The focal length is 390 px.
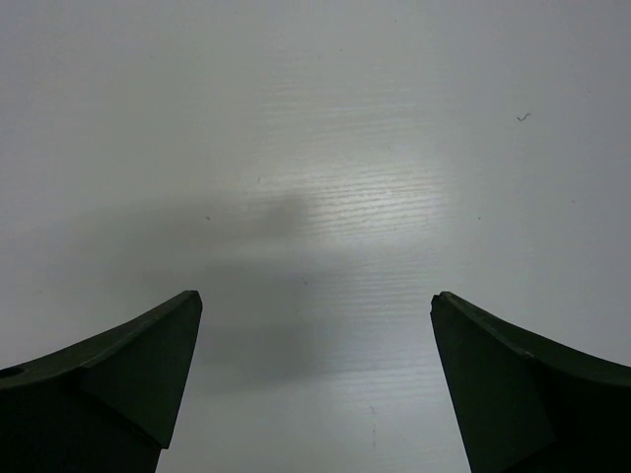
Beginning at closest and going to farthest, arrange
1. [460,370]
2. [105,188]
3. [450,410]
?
[460,370], [105,188], [450,410]

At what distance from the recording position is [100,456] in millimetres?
81

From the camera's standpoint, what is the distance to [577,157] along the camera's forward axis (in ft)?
0.882

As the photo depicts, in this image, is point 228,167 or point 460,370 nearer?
point 460,370

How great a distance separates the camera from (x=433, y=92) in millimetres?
258

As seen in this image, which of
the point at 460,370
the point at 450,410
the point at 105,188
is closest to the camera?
the point at 460,370

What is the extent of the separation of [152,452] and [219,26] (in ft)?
0.784

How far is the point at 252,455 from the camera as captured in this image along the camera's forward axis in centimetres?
26.3

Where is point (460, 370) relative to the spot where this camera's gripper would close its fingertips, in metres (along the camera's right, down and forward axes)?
(0.045, 0.018, -0.030)

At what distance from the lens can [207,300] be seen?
25.4 centimetres

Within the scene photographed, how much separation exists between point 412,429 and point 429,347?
60 mm

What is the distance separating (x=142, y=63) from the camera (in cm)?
24.1

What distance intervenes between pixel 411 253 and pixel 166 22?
8.52 inches

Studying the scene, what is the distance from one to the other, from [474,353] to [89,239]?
23.8 centimetres

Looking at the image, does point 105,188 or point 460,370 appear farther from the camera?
point 105,188

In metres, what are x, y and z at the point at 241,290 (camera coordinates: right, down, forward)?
(-0.054, 0.032, 0.255)

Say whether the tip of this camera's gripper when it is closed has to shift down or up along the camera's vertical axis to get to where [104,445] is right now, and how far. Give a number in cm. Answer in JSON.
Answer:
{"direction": "down", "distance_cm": 2.2}

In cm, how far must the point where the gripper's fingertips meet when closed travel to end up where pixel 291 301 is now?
11.3

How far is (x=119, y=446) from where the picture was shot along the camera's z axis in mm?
88

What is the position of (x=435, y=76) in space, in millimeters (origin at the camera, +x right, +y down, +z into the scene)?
(75, -110, 257)

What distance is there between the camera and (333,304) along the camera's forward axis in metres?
0.261

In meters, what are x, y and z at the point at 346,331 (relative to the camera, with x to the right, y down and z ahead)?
(0.016, 0.061, 0.263)

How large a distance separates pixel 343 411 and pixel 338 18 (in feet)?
0.861

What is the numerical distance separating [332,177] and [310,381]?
0.454 feet

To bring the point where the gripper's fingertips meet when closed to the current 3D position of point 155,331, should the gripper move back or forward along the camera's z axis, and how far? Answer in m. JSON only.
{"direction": "back", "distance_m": 0.042}

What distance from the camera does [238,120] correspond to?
248mm
